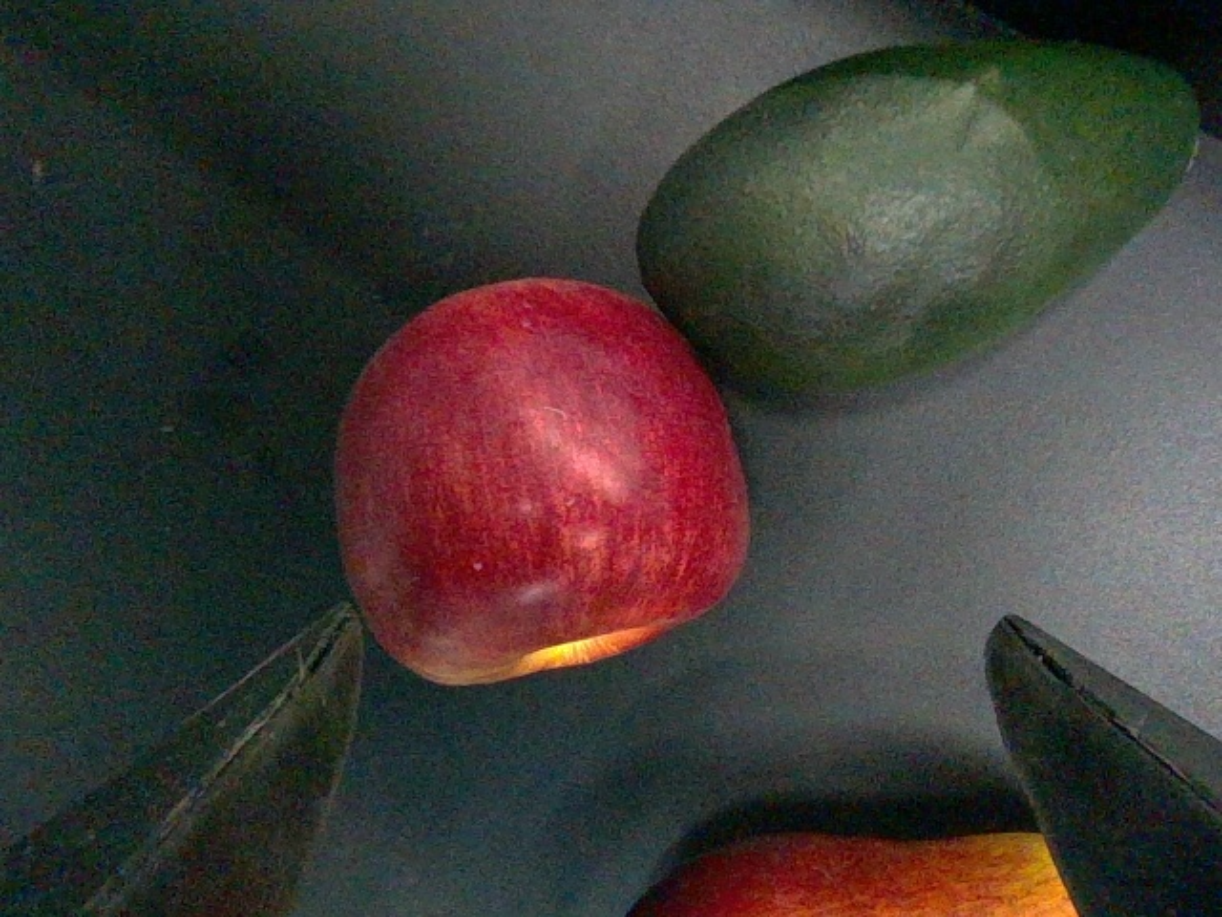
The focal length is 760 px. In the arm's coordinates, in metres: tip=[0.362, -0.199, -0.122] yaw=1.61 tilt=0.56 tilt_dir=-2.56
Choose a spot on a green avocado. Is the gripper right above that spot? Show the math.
Green avocado: pixel (917, 191)
Going straight down, the gripper lands at: (705, 597)
Error right in the picture ≈ 0.031 m
Error up in the picture ≈ 0.064 m
Picture right, in the arm's axes = (cos(yaw), sin(yaw)) = (cos(1.61), sin(1.61)) = (-0.039, 0.999)
Picture up, in the arm's axes = (-sin(yaw), cos(yaw)) = (-0.999, -0.039)
Move = error right * picture right + error up * picture up = 0.031 * (-0.039, 0.999) + 0.064 * (-0.999, -0.039) = (-0.065, 0.028) m
Target = tip + move = (0.362, -0.199) + (-0.065, 0.028) = (0.297, -0.171) m
Length of the move = sqrt((-0.065)^2 + 0.028^2) = 0.071 m
Lined up (within 0.02 m)? 0.071 >= 0.02, so no
